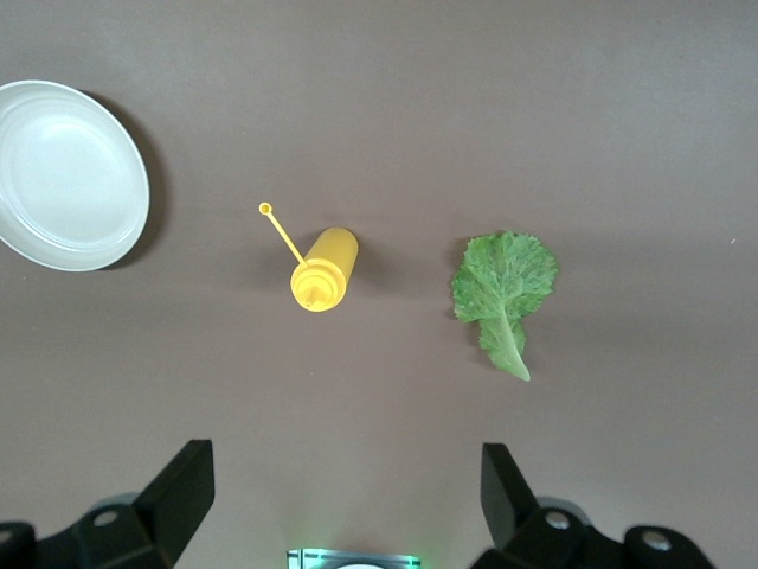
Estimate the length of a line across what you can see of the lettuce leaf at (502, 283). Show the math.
Actual span ≈ 13.7 cm
Opposite edges: (485, 350), (516, 234)
Span in the image = √((516 − 485)² + (350 − 234)²) = 120 px
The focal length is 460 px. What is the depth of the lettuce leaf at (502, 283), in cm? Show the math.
Distance from the camera = focal length × actual span / span in the image = 460 × 13.7 / 120 = 52.5 cm
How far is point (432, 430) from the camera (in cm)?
59.9
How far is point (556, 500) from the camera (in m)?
0.628
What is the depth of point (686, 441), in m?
0.593
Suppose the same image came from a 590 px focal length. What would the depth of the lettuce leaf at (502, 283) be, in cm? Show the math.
Distance from the camera = focal length × actual span / span in the image = 590 × 13.7 / 120 = 67.4 cm
